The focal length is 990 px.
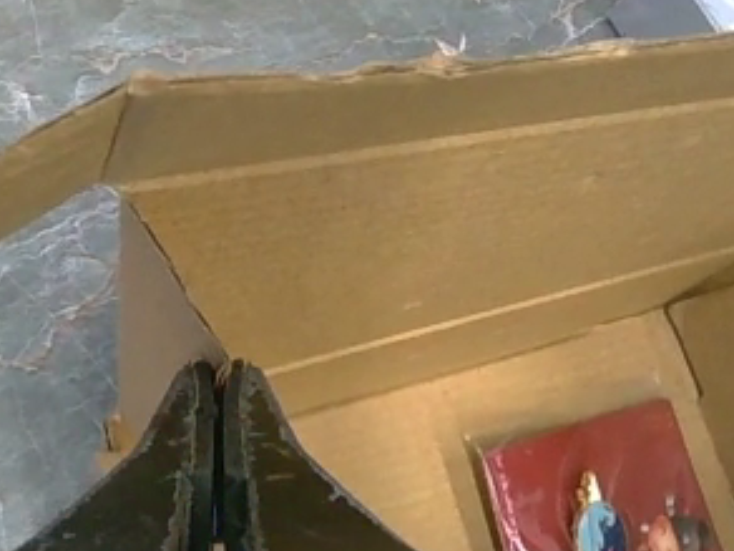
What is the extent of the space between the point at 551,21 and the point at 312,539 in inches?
12.07

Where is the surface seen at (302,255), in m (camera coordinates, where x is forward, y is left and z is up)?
(0.169, 0.011, 0.003)

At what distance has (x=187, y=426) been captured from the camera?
0.382 feet

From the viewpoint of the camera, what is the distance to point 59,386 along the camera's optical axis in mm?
261

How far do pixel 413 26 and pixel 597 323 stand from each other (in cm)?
12.0

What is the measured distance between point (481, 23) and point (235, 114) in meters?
0.247

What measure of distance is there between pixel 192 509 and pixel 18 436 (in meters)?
0.180

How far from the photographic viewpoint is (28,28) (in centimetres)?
29.5

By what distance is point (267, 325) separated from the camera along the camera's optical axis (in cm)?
19.4

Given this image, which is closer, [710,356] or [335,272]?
[335,272]

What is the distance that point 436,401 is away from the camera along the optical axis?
28.4 centimetres

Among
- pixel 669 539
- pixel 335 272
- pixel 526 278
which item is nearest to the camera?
pixel 335 272

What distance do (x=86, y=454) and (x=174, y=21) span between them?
0.142 metres

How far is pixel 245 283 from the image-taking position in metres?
0.170

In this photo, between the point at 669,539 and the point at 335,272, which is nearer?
the point at 335,272

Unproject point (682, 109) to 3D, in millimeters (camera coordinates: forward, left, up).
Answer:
(161, -48, 26)

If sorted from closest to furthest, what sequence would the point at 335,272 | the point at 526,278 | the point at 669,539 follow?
the point at 335,272 → the point at 526,278 → the point at 669,539

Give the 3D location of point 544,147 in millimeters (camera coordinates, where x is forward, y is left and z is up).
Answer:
(159, -27, 20)

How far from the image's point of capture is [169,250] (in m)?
0.148

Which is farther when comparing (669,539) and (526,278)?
(669,539)

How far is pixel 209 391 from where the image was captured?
135mm

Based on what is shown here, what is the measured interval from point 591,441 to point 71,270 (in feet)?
0.510

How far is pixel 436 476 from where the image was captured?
0.279 m
